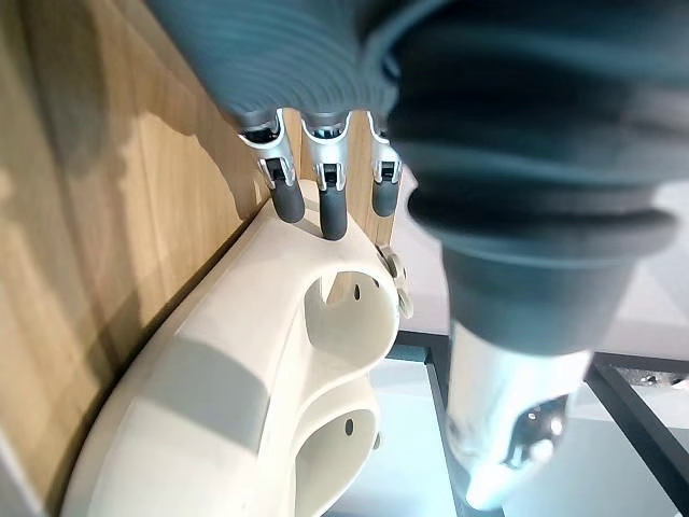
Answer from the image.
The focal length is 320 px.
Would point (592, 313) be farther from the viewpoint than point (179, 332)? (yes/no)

no

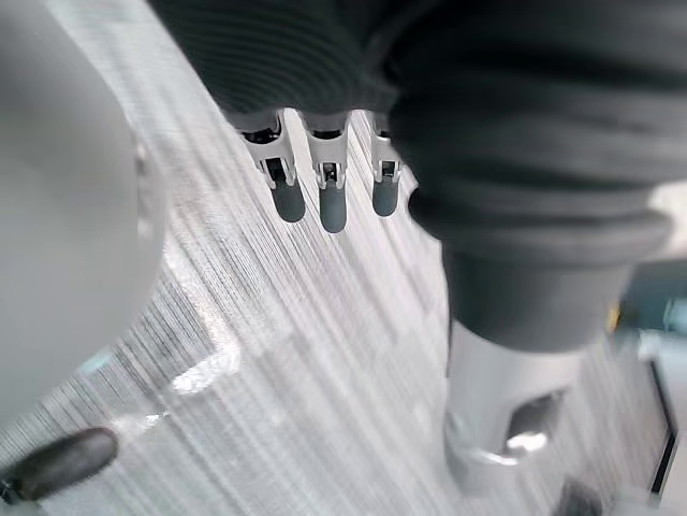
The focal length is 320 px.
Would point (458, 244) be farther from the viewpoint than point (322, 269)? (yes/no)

no

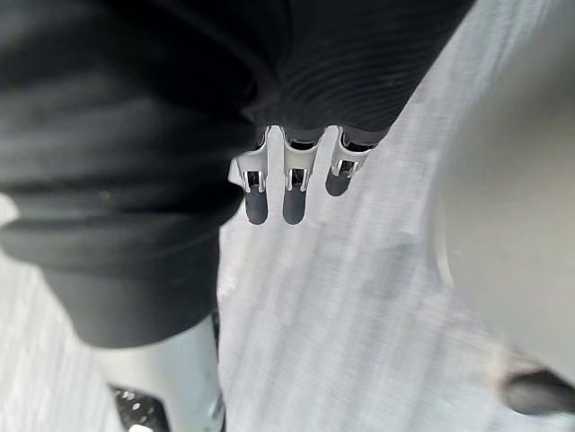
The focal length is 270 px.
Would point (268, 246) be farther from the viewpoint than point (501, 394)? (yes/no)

yes

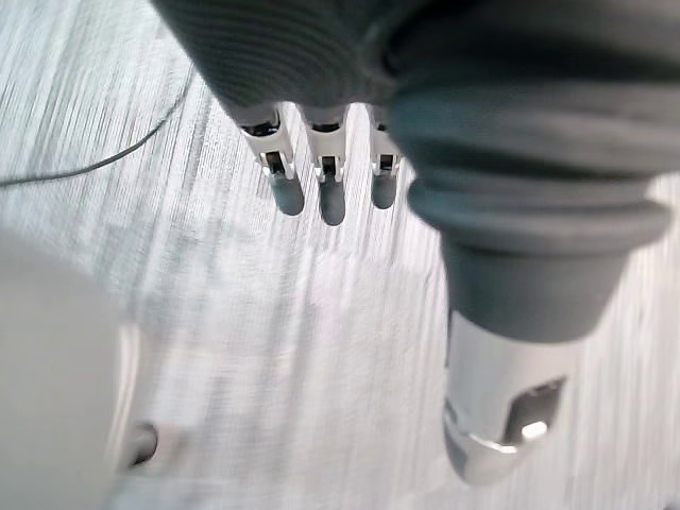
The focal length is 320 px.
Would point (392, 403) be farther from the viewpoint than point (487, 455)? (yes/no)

yes

